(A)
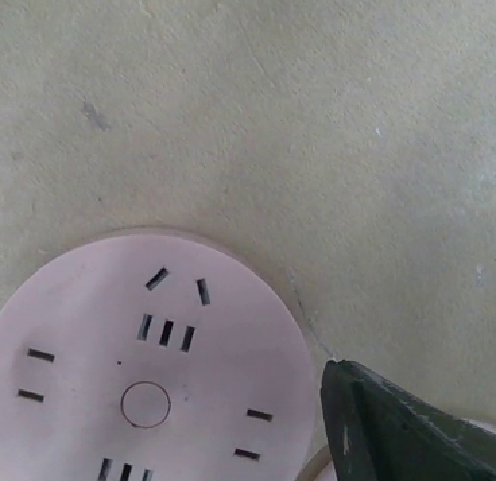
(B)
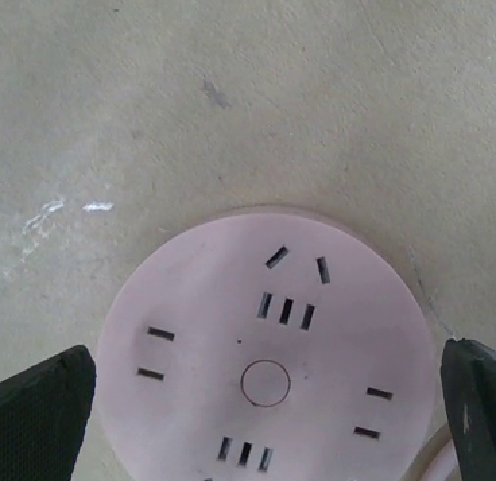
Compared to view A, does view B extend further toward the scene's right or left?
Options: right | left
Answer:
left
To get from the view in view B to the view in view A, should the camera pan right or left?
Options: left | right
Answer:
right
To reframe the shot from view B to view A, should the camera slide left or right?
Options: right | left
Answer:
right
